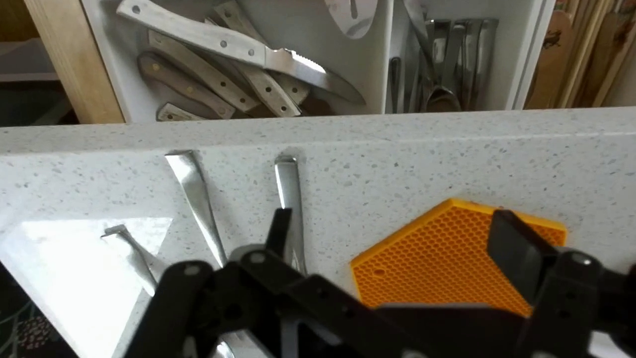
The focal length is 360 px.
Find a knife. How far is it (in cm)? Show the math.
Pixel: (224, 41)
Edges: (239, 61), (247, 36)
Size in the image = √((247 - 239)² + (61 - 36)²) = 26 px
Physical size ≈ 2.2 cm
Distance = focal length · physical size / size in the image = 360 · 2.2 / 26 = 30.5 cm
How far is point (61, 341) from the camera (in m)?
0.675
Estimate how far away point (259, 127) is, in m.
0.252
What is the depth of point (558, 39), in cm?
32.9
